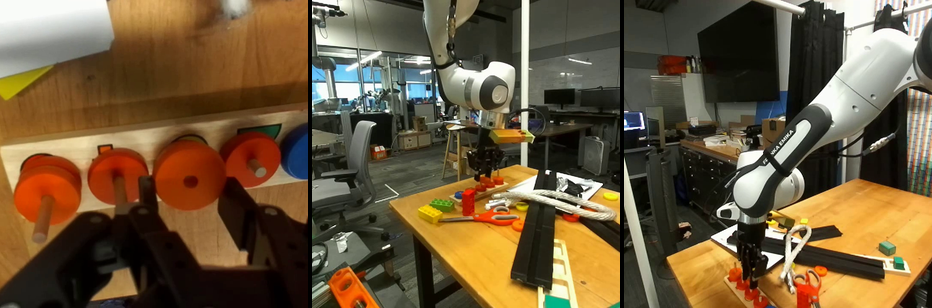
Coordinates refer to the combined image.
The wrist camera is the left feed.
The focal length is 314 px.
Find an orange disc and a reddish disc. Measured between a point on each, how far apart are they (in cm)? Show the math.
Orange disc: at (102, 177), depth ~ 18.3 cm
Reddish disc: at (241, 150), depth ~ 18.1 cm
Difference across the image ~ 8.2 cm
Depth difference = 18.3 - 18.1 = 0.2 cm
Distance = sqrt(difference across the image**2 + depth difference**2) = sqrt(8.2**2 + 0.2**2) = 8.2 cm
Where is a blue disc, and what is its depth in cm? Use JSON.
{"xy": [306, 146], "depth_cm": 18.5}
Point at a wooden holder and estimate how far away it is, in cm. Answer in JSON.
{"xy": [143, 139], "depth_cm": 18.4}
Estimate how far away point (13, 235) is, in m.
0.22
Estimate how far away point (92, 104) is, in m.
0.18
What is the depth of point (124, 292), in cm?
26.2
